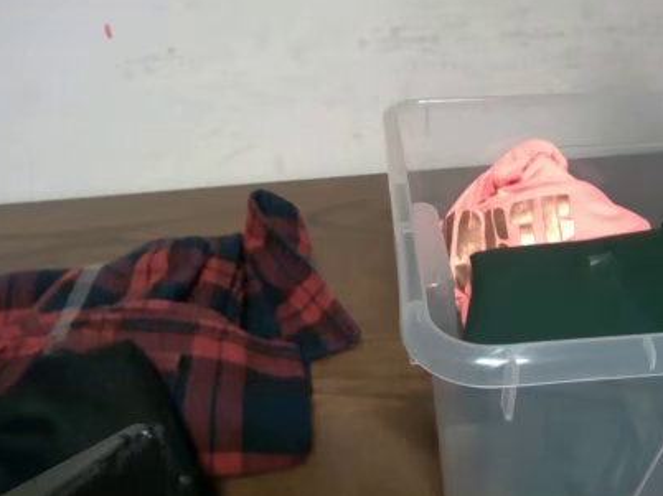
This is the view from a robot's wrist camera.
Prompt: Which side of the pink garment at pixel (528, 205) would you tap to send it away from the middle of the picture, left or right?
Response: left

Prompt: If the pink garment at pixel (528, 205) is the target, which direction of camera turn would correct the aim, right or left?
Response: right

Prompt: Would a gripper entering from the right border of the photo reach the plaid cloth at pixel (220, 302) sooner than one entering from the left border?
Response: no

